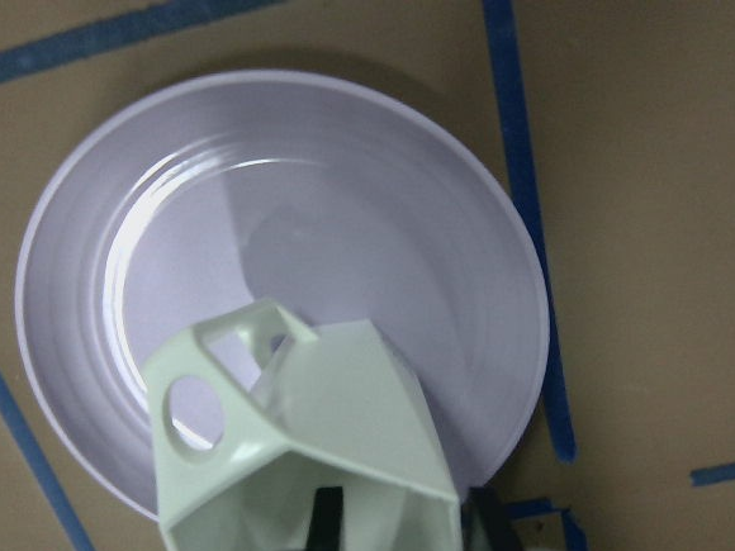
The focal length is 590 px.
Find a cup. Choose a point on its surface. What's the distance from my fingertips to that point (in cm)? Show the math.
Where the fingertips would meet: at (411, 516), depth: about 16.0 cm
Cup: at (300, 430), depth: about 14.5 cm
Ahead = object depth - fingertip depth = 14.5 - 16.0 = -1.5 cm
Right of the fingertips: about -2.8 cm
Down from the fingertips: about -2.7 cm
Straight-line distance = sqrt(ahead^2 + right^2 + down^2) = sqrt((-1.5)^2 + (-2.8)^2 + (-2.7)^2) = 4.2 cm
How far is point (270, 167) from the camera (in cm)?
21.5
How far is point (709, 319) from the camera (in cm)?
23.9
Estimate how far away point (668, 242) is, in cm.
22.7
